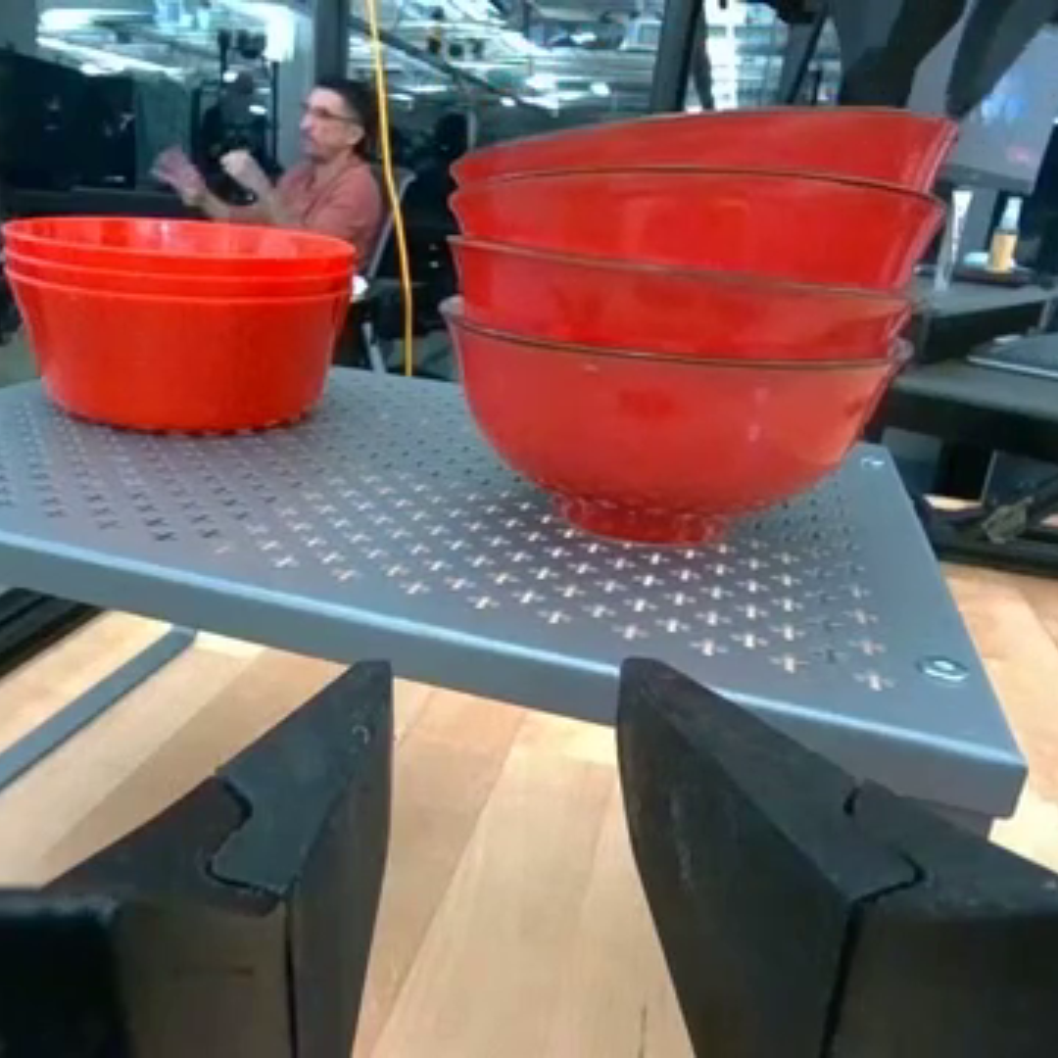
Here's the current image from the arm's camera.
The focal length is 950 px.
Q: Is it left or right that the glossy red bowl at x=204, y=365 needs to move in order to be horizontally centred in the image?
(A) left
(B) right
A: (B) right
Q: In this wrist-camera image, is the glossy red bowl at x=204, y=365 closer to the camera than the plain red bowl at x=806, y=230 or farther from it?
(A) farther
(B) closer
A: (A) farther
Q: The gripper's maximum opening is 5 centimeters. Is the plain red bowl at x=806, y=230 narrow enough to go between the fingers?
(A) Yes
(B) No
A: (A) Yes
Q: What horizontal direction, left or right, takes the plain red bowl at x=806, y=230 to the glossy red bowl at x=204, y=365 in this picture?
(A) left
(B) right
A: (A) left
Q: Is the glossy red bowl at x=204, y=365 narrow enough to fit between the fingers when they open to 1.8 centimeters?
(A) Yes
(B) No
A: (B) No
